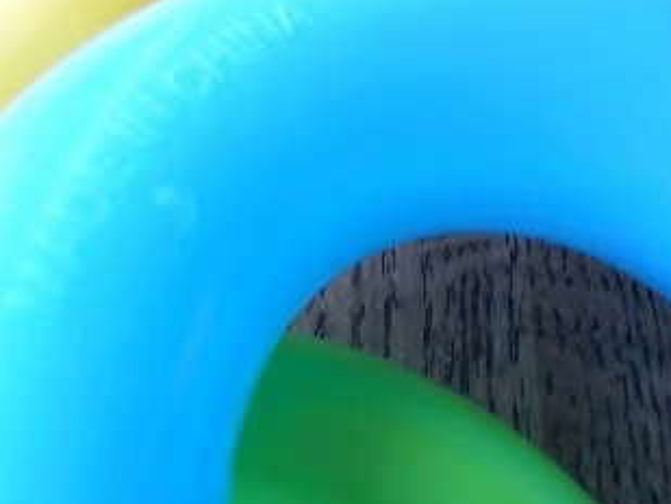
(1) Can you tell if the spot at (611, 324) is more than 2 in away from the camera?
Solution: yes
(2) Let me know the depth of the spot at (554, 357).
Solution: 5 in
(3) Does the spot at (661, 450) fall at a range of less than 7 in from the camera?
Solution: yes
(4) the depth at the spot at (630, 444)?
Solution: 5 in
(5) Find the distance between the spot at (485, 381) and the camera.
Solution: 5 in
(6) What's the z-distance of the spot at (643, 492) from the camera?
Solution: 5 in
